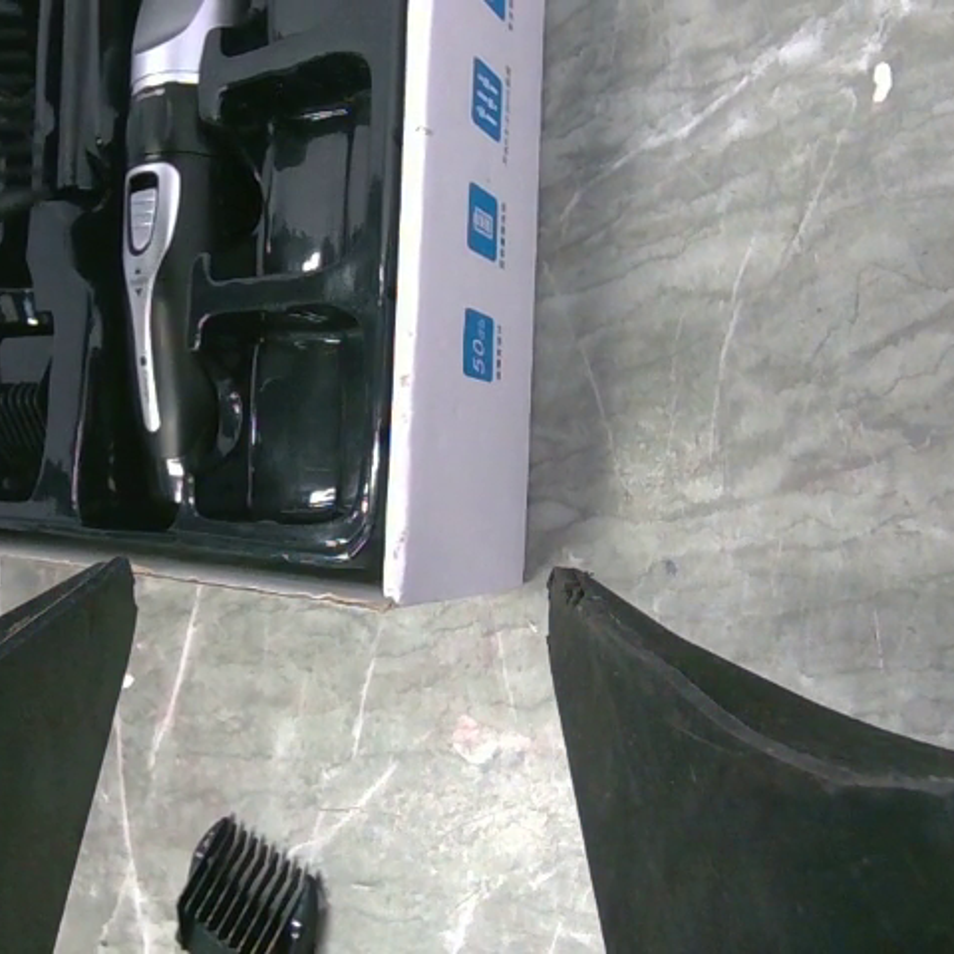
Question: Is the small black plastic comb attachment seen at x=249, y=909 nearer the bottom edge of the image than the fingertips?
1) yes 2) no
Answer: 1)

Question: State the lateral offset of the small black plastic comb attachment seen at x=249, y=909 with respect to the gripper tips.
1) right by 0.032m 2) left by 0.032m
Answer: 2)

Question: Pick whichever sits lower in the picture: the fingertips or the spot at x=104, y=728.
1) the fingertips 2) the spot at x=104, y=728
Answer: 2)

